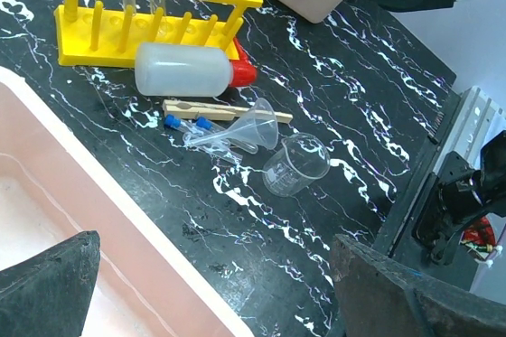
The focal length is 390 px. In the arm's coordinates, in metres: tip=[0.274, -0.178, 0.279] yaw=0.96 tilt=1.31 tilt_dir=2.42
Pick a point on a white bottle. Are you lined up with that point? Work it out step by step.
White bottle: pixel (179, 70)
Where the gripper would land, going straight down: (115, 313)
Error right in the image ≈ 0.037 m
Error up in the image ≈ 0.260 m
Image right, in the arm's axes = (cos(yaw), sin(yaw)) = (cos(0.96), sin(0.96)) = (0.574, 0.819)
Image up, in the arm's axes = (-sin(yaw), cos(yaw)) = (-0.819, 0.574)
Move = error right × image right + error up × image up = 0.037 × (0.574, 0.819) + 0.260 × (-0.819, 0.574) = (-0.192, 0.180) m
Target = tip + move = (0.274, -0.178) + (-0.192, 0.180) = (0.082, 0.002) m
Length of the move = √((-0.192)² + 0.180²) = 0.263 m
Lined up (within 0.02 m)? 0.263 ≥ 0.02, so no
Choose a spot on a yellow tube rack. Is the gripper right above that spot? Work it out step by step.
Yellow tube rack: pixel (102, 33)
Where the gripper would land, going straight down: (115, 313)
Error right in the image ≈ -0.051 m
Error up in the image ≈ 0.315 m
Image right, in the arm's axes = (cos(yaw), sin(yaw)) = (cos(0.96), sin(0.96)) = (0.574, 0.819)
Image up, in the arm's axes = (-sin(yaw), cos(yaw)) = (-0.819, 0.574)
Move = error right × image right + error up × image up = -0.051 × (0.574, 0.819) + 0.315 × (-0.819, 0.574) = (-0.287, 0.139) m
Target = tip + move = (0.274, -0.178) + (-0.287, 0.139) = (-0.013, -0.039) m
Length of the move = √((-0.287)² + 0.139²) = 0.319 m
Lined up (within 0.02 m)? 0.319 ≥ 0.02, so no
